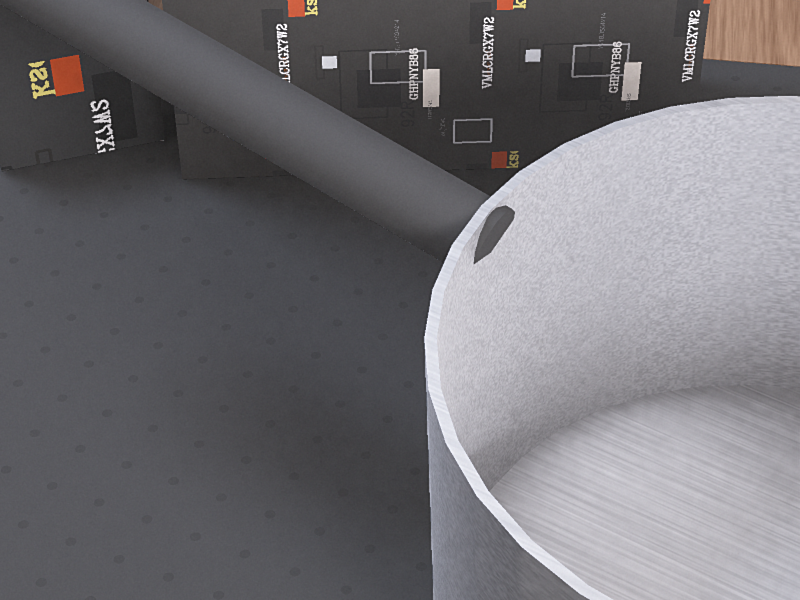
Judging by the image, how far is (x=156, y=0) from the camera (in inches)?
30.15

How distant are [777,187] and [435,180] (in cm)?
11.1

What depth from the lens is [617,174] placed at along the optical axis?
53.1cm

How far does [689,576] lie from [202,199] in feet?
0.764

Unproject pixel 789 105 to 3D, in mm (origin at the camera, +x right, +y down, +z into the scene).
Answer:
(109, -54, 529)

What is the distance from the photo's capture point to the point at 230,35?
2.103 ft

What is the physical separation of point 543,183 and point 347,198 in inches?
2.11

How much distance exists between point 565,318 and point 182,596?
138 mm

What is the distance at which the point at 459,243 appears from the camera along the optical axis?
486mm

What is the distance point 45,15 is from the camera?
1.748 ft

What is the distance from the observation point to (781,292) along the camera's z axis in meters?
0.575

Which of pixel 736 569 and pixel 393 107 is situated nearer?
pixel 736 569

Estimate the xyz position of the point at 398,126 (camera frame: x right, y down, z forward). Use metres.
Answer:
(-0.001, -0.062, 0.671)

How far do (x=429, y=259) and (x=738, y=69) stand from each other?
16.2cm

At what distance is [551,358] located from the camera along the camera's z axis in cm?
56.3

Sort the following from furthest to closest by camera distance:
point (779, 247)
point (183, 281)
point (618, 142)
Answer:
point (183, 281), point (779, 247), point (618, 142)

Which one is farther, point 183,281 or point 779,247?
point 183,281

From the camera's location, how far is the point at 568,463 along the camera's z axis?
57.9 cm

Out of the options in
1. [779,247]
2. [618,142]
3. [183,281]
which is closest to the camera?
[618,142]

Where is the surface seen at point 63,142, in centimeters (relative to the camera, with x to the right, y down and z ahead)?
(-12.2, -5.7, 68.6)

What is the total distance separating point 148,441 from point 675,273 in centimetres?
17.2

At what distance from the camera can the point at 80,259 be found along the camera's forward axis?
2.145 ft
